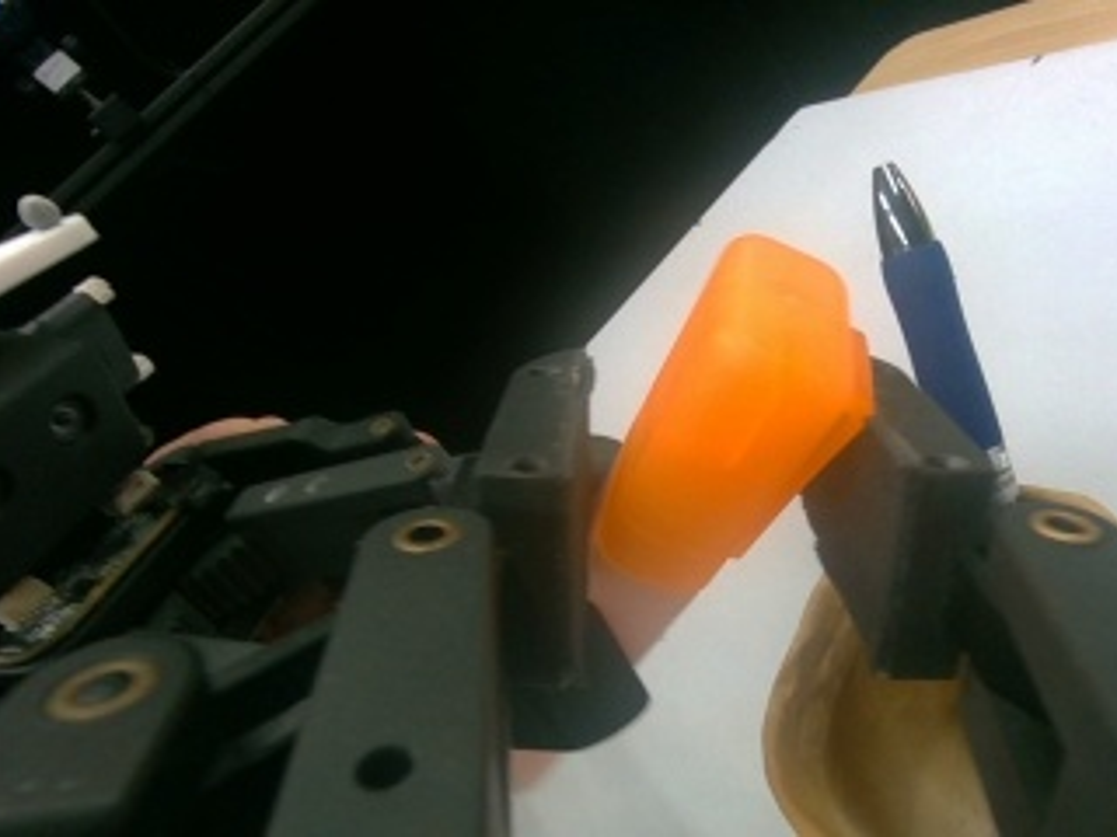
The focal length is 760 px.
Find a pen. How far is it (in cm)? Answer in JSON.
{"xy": [912, 256], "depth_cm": 13.3}
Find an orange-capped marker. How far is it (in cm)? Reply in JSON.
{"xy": [759, 402], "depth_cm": 7.7}
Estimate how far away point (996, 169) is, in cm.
35.8
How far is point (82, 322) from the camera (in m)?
0.139
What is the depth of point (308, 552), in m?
0.147
